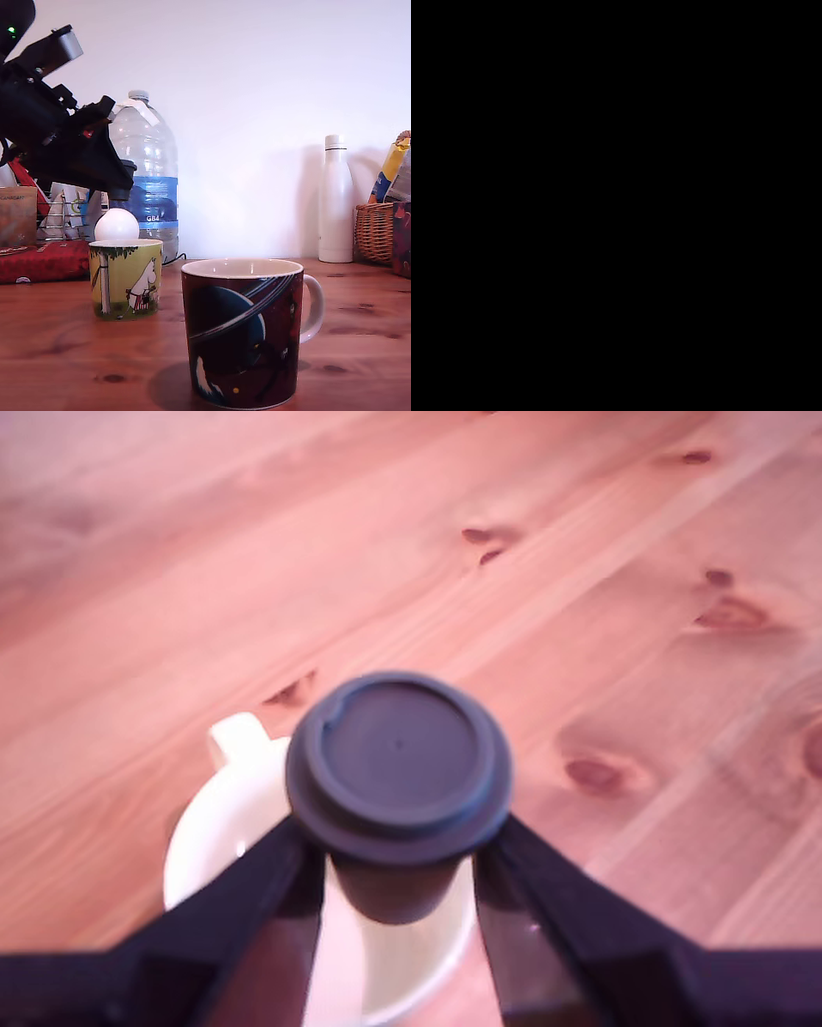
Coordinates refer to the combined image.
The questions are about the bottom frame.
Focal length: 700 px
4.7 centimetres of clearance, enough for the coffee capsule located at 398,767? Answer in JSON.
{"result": true}
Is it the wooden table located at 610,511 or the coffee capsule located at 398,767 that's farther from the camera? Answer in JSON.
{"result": "wooden table"}
